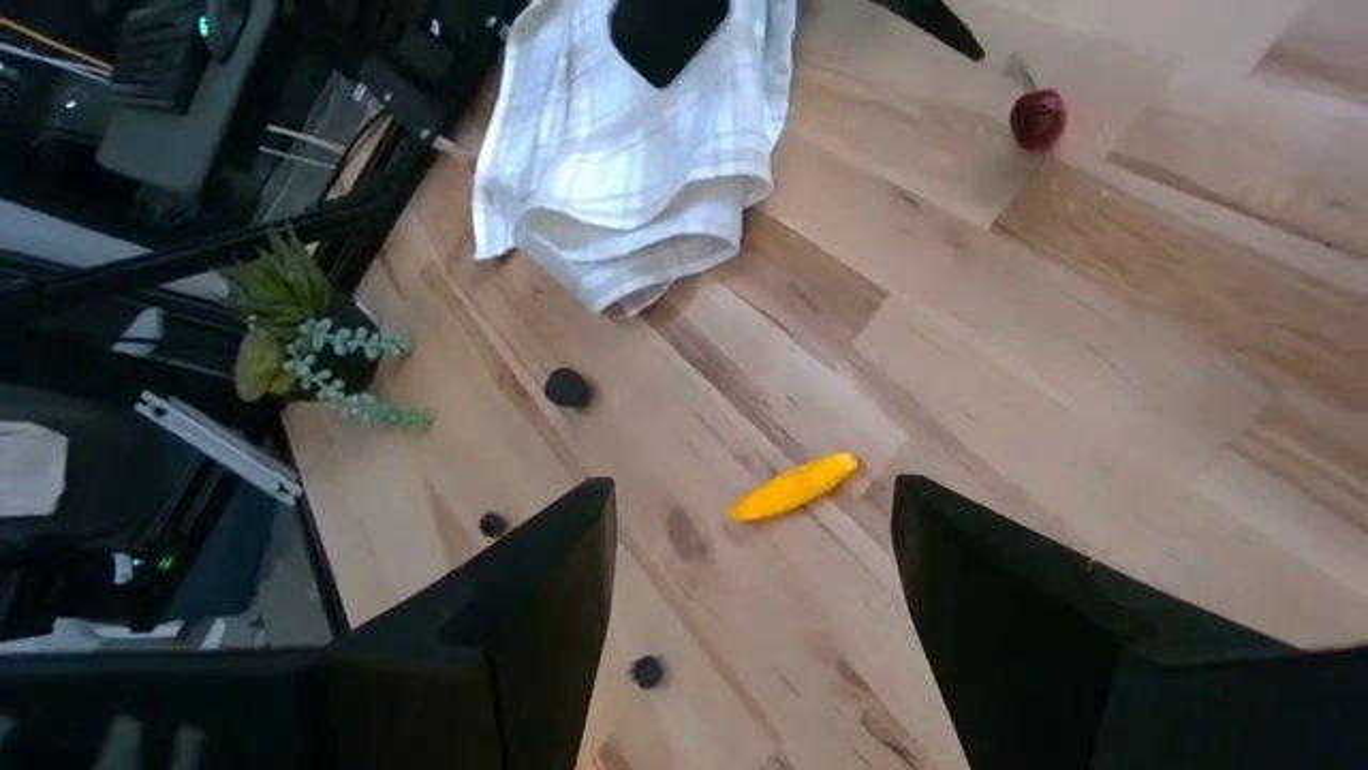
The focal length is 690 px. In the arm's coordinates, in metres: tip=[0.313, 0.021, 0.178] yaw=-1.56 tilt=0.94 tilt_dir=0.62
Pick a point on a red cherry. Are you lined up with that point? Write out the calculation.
Red cherry: at (1037, 110)
Going straight down, the gripper lands at: (1053, 584)
Error right in the picture: about 0.031 m (measured parallel to the ground, though from here the point appears left of the landing spot)
Error up in the picture: about 0.180 m
Picture right, in the arm's axes = (cos(yaw), sin(yaw)) = (cos(-1.56), sin(-1.56)) = (0.011, -1.000)
Picture up, in the arm's axes = (-sin(yaw), cos(yaw)) = (1.000, 0.011)
Move = error right * picture right + error up * picture up = 0.031 * (0.011, -1.000) + 0.180 * (1.000, 0.011) = (0.180, -0.029) m
New position = tip + move = (0.313, 0.021) + (0.180, -0.029) = (0.493, -0.008) m
Distance to move = sqrt(0.180^2 + (-0.029)^2) = 0.182 m
Lined up (within 0.02 m)? 0.182 >= 0.02, so no
